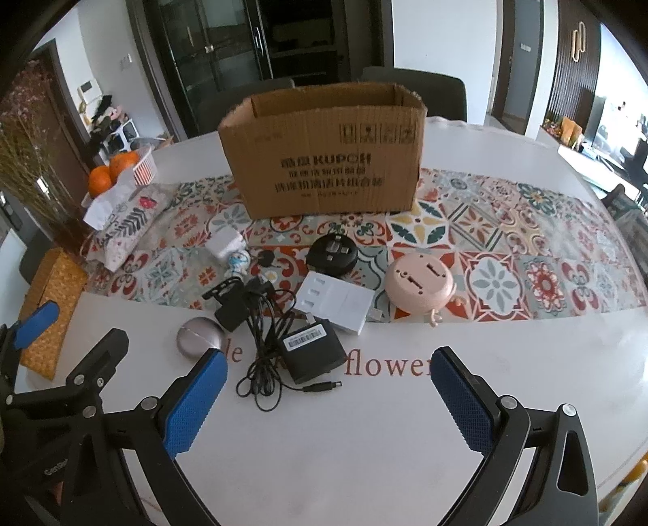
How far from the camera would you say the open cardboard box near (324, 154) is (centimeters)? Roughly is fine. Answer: 25
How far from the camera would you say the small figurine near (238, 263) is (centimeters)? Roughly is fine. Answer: 28
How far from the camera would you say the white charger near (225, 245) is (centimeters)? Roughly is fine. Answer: 29
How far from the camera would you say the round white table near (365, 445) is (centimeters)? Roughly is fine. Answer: 18
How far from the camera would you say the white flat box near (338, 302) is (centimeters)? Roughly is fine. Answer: 25
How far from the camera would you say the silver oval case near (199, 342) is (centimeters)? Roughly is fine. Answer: 22
